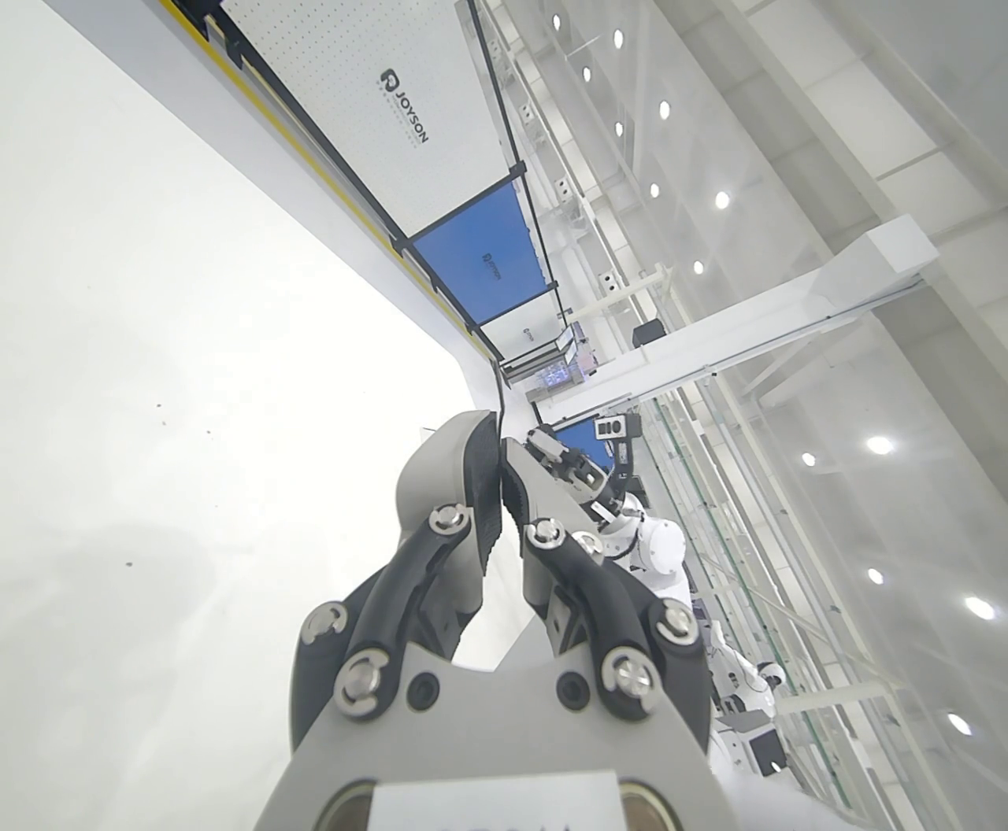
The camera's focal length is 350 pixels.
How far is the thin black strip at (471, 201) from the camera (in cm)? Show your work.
True size ≈ 87.9 cm
Opposite edges: (413, 242), (524, 165)
Size in the image = sqrt((524 - 413)^2 + (242 - 165)^2) = 135 px
Distance from the camera = focal length * true size / size in the image = 350 * 87.9 / 135 = 227.9 cm
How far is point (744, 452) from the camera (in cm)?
515.2
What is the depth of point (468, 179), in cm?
218.3
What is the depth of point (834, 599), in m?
4.400
